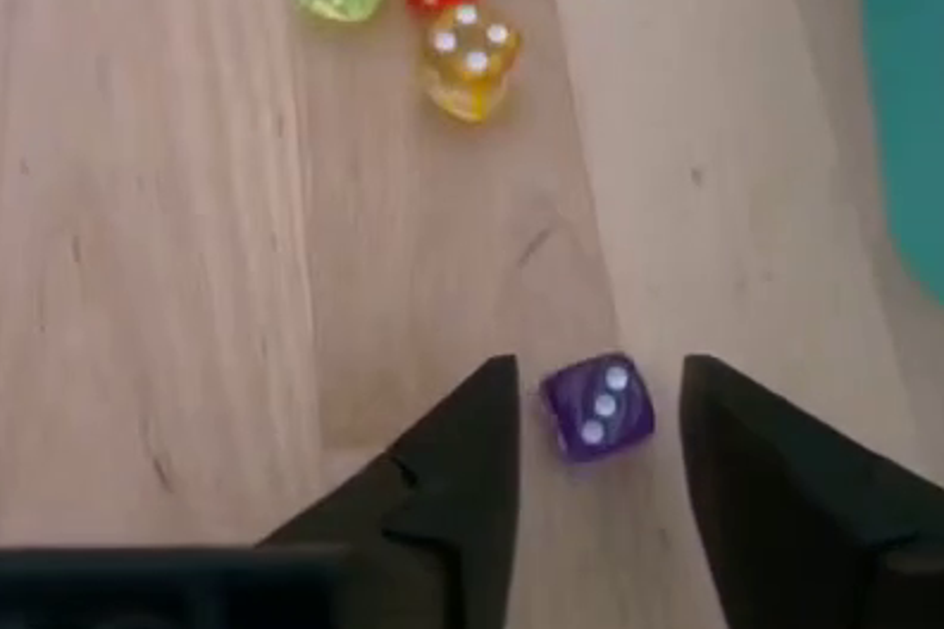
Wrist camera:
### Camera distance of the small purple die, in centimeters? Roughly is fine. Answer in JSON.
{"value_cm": 12}

